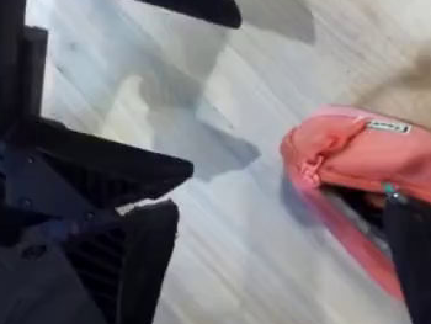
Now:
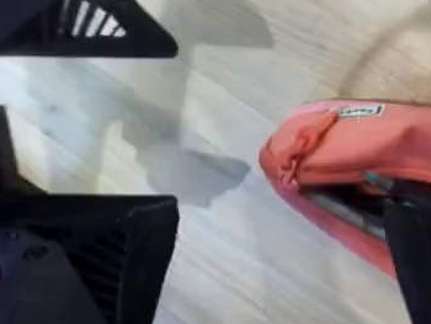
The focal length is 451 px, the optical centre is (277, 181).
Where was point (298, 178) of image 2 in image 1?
[320, 174]
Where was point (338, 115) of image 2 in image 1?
[366, 124]
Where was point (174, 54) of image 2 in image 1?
[237, 25]
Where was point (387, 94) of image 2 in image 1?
[411, 116]
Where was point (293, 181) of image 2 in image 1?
[315, 177]
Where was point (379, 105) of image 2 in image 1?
[405, 125]
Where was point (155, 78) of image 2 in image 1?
[188, 44]
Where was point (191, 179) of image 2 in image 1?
[198, 150]
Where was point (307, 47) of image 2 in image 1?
[346, 53]
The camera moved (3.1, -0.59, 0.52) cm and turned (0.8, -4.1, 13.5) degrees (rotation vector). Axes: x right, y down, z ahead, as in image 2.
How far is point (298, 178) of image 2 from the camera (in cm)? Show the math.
Match in image 1: (320, 174)
Lens distortion: small
Corrected for the turn = (320, 174) rotated by (-0.8, 4.1, -13.5) degrees = (350, 166)
Parallax in x = 350 - 298 = 52 px
Pixels from centre = 350 - 277 = 73 px
Depth = (focal length * move right - pixels from centre * move ahead) / parallax = (451 * 3.1 - 73 * 0.52) / 52 = (1398.1 - 37.96) / 52 = 1360.14 / 52 = 26.2 cm
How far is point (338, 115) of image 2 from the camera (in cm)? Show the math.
Match in image 1: (366, 124)
Lens distortion: small
Corrected for the turn = (366, 124) rotated by (-0.8, 4.1, -13.5) degrees = (384, 106)
Parallax in x = 384 - 338 = 46 px
Pixels from centre = 384 - 277 = 107 px
Depth = (focal length * move right - pixels from centre * move ahead) / parallax = (451 * 3.1 - 107 * 0.52) / 46 = (1398.1 - 55.64) / 46 = 1342.46 / 46 = 29.2 cm
